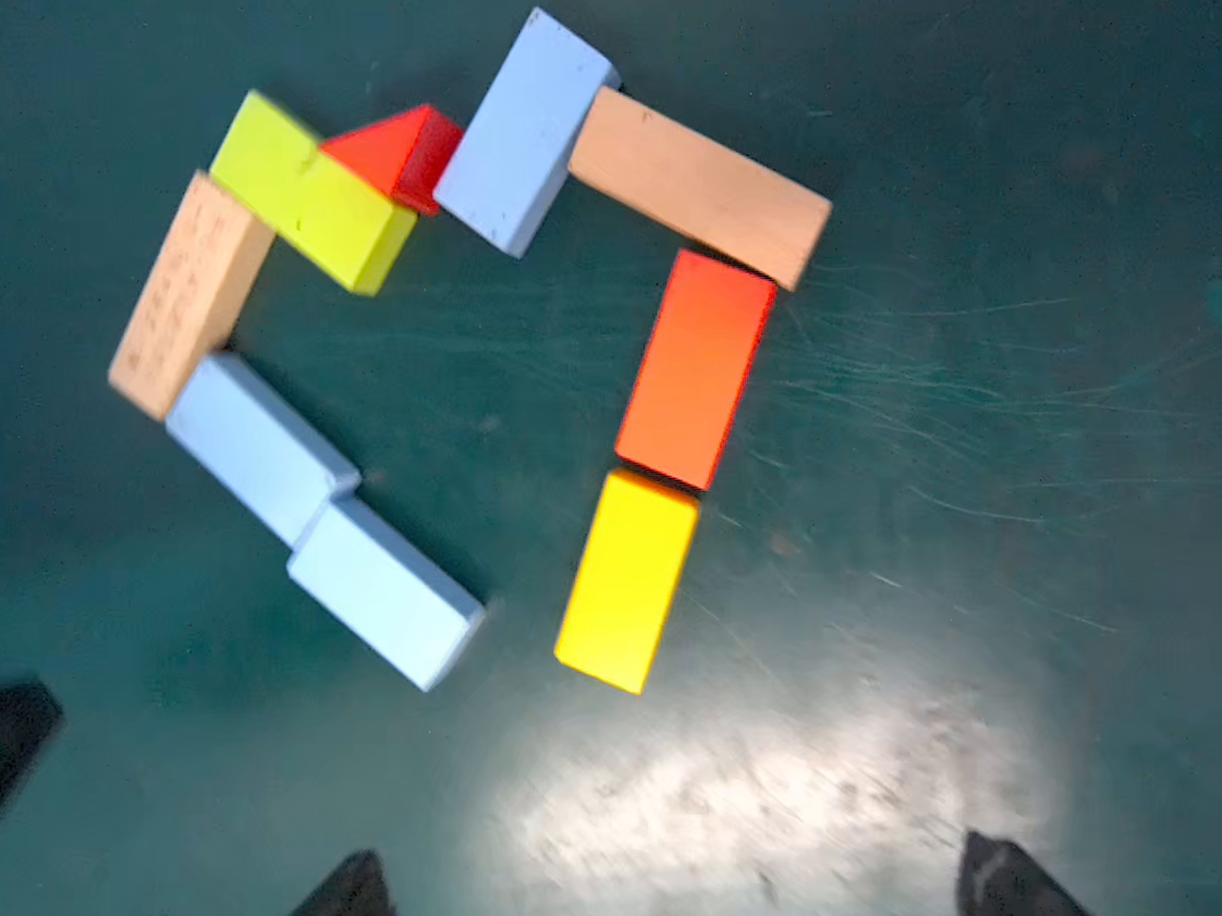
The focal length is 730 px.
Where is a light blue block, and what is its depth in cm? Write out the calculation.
Position in the image: (503, 179)
Opposite edges: (479, 106), (568, 156)
Span in pixels = sqrt((568 - 479)^2 + (156 - 106)^2) = 102 px
Actual span ≈ 3.1 cm
Depth = focal length * actual span / span in pixels = 730 * 3.1 / 102 = 22.2 cm
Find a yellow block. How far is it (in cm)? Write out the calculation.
Position in the image: (640, 533)
Opposite edges: (596, 676), (656, 484)
Span in pixels = sqrt((656 - 596)^2 + (676 - 484)^2) = 201 px
Actual span ≈ 5.9 cm
Depth = focal length * actual span / span in pixels = 730 * 5.9 / 201 = 21.4 cm
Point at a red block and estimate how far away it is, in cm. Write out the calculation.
Position in the image: (401, 151)
Opposite edges: (375, 186), (432, 106)
Span in pixels = sqrt((432 - 375)^2 + (186 - 106)^2) = 98 px
Actual span ≈ 2.8 cm
Depth = focal length * actual span / span in pixels = 730 * 2.8 / 98 = 20.9 cm
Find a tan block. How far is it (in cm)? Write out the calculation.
Position in the image: (212, 251)
Opposite edges: (143, 409), (236, 201)
Span in pixels = sqrt((236 - 143)^2 + (409 - 201)^2) = 228 px
Actual span ≈ 7.4 cm
Depth = focal length * actual span / span in pixels = 730 * 7.4 / 228 = 23.7 cm
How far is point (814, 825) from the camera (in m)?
0.237
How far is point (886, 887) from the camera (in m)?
0.235
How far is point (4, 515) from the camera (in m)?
0.277
